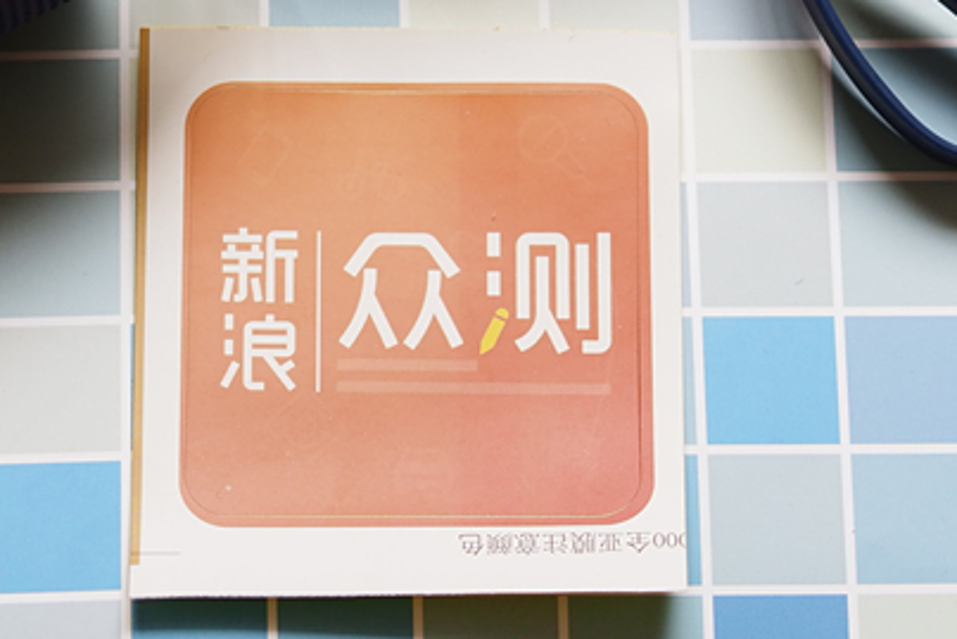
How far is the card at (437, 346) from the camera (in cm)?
93.4
